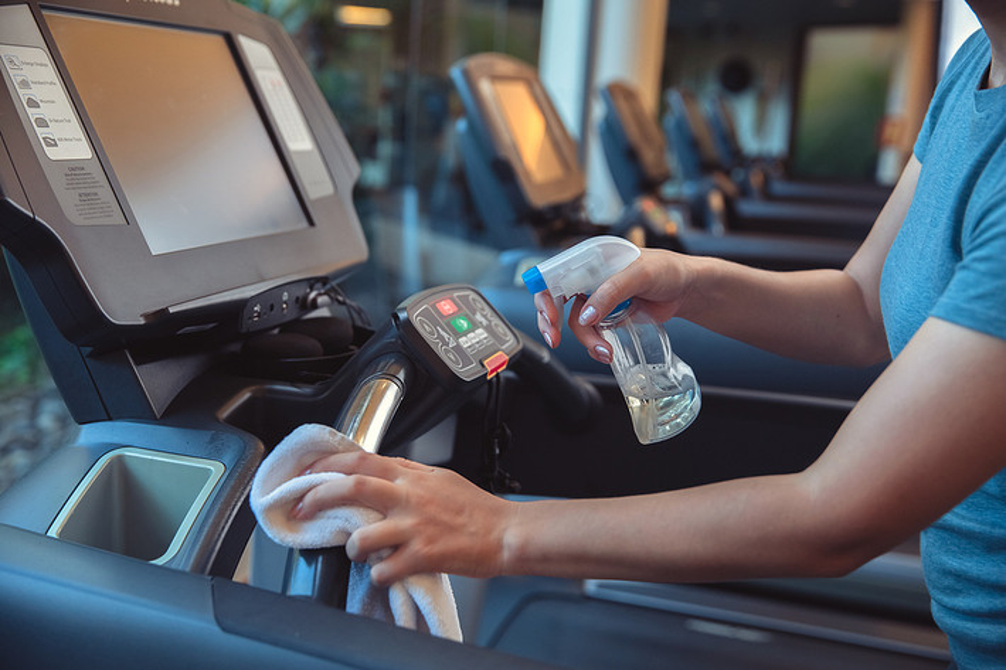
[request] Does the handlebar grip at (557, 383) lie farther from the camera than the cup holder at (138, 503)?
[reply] Yep
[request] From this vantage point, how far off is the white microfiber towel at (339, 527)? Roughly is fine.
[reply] ~0.88 m
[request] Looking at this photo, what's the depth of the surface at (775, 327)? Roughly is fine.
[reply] ~1.25 m
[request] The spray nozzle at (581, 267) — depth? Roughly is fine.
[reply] ~1.07 m
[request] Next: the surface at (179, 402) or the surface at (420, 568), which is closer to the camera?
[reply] The surface at (420, 568)
